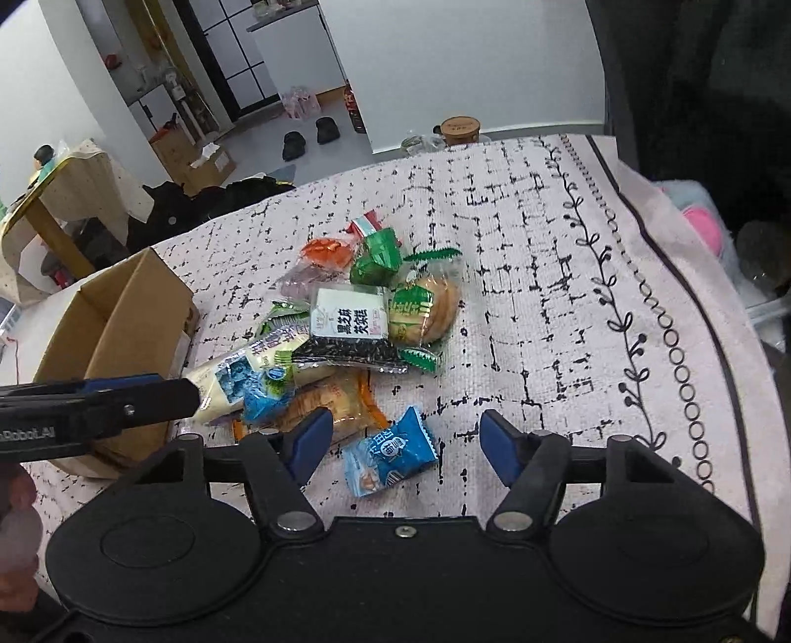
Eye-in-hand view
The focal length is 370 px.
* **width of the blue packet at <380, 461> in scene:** 0.030 m
